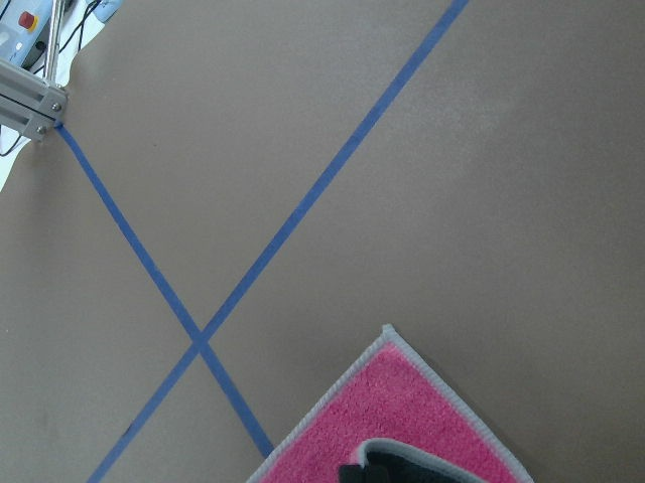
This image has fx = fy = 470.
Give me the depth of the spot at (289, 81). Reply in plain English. Measured from the camera, the spot at (289, 81) is 36.3 centimeters away.
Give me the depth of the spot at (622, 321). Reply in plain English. Measured from the camera, the spot at (622, 321) is 21.1 centimeters away.
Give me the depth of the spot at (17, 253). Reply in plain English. Measured from the camera, the spot at (17, 253) is 52.4 centimeters away.
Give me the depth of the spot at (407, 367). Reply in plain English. Measured from the camera, the spot at (407, 367) is 25.6 centimeters away.
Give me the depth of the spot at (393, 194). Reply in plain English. Measured from the camera, the spot at (393, 194) is 29.0 centimeters away.
